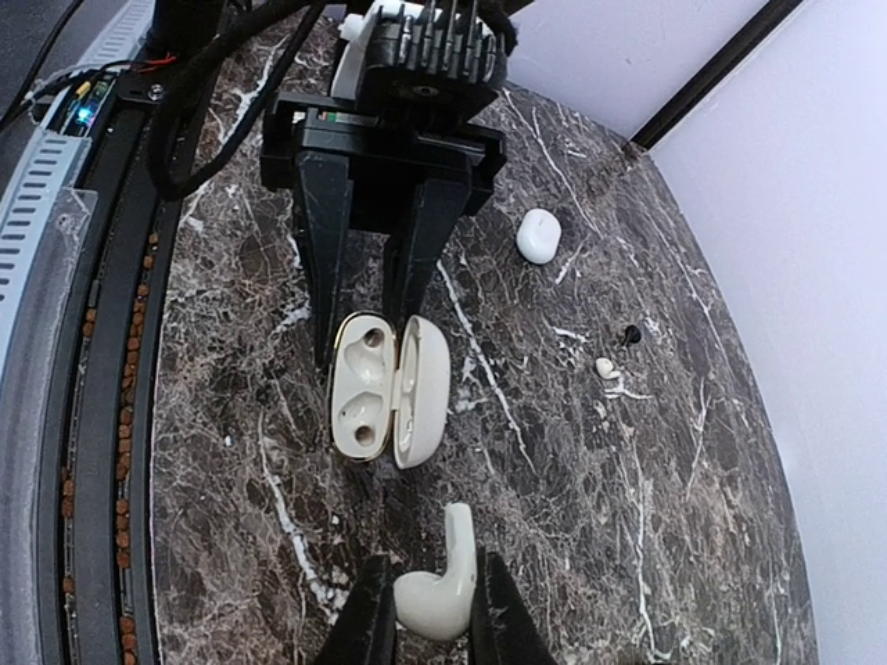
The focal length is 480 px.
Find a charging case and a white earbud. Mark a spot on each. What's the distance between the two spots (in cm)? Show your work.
Charging case: at (390, 391), depth ≈ 16.8 cm
White earbud: at (433, 603), depth ≈ 7.5 cm
Offset in the image plane ≈ 3.1 cm
Depth offset = 16.8 - 7.5 = 9.3 cm
Straight-line distance = sqrt(offset in the image plane^2 + depth offset^2) = sqrt(3.1^2 + 9.3^2) = 9.8 cm
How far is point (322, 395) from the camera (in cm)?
27.0
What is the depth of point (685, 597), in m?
0.33
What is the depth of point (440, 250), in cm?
17.8
